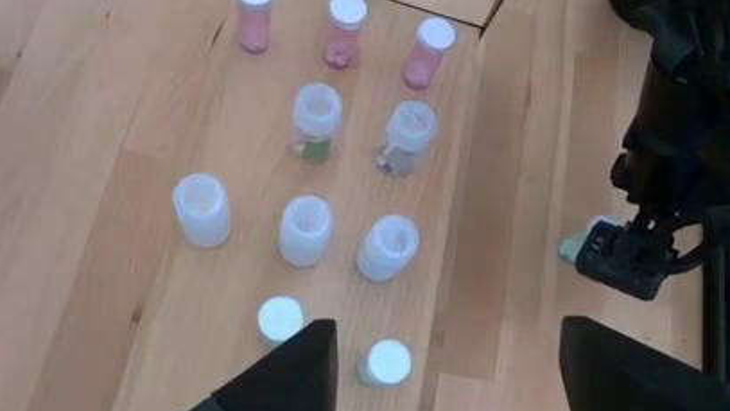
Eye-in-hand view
Which is further off, pixel (x=33, y=106) or pixel (x=521, y=67)?
pixel (x=521, y=67)
Which one's nearer, pixel (x=309, y=72) or pixel (x=643, y=49)?
pixel (x=309, y=72)
I'm wondering how far pixel (x=345, y=36) is from pixel (x=643, y=49). Report lengths in centimetres. Number only.
34.8
Tell me if pixel (x=115, y=78) is nearer to the camera than 100 centimetres.
yep
From where this photo was taken, how far away is pixel (x=345, y=36), in centimetres? Number only.
44.5
Let me know the depth of pixel (x=61, y=402). Report lengths in centimetres. Number only.
40.1
In three-dimensional space, how far apart are pixel (x=521, y=67) and pixel (x=309, y=72), in centimetres? Number only.
21.9
